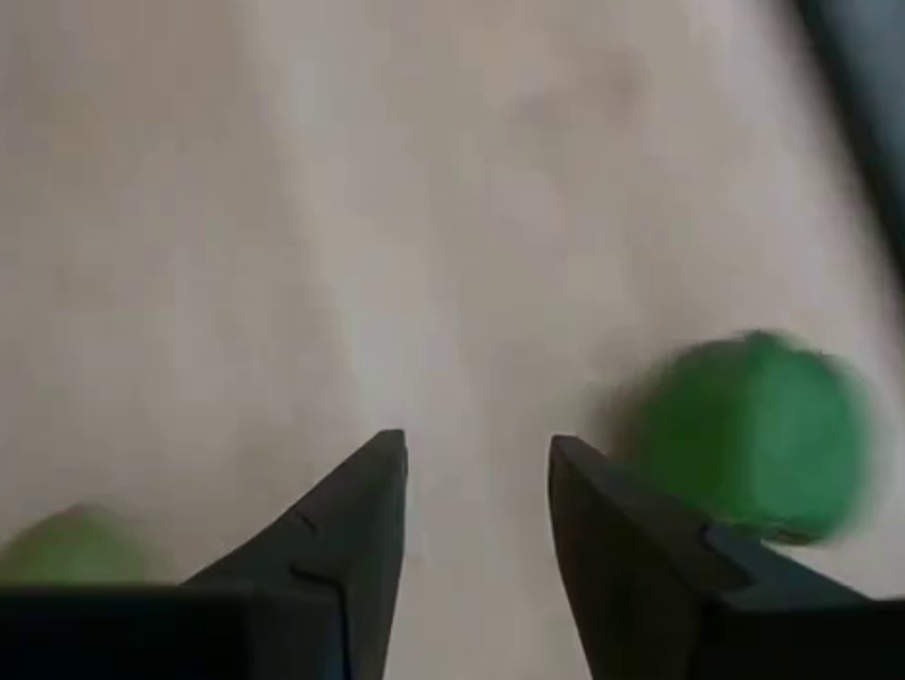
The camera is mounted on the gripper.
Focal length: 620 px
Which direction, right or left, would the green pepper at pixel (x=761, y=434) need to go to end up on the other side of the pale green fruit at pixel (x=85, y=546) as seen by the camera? Left.
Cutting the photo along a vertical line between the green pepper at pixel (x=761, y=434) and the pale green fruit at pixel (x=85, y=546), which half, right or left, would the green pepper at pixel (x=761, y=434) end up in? Right.
